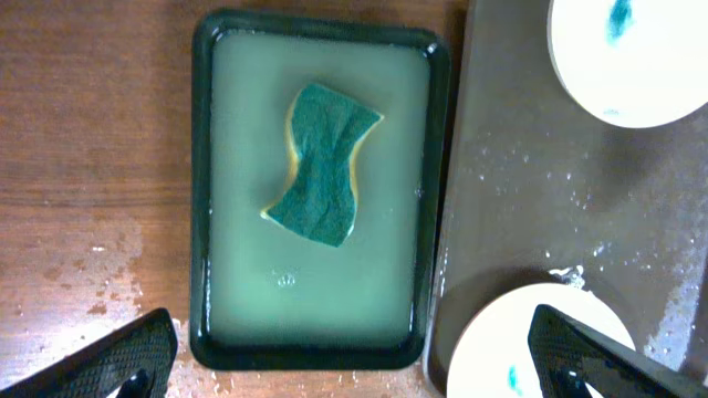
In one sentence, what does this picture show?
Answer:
A dark green piece of cloth with yellowish edges lies in a black-rimmed tray of cloudy greenish liquid on a wet wooden surface, next to a dark tray holding two round white items, with dark gripper fingers at the bottom corners.
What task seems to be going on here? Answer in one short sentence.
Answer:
A piece of cloth seems to be getting soaked or washed in a tray of liquid.
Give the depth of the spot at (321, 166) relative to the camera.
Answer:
12.0 in
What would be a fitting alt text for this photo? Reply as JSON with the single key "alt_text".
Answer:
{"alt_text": "Overhead view of a green cloth in a black-rimmed tray of cloudy liquid, beside a dark tray with two round white items."}
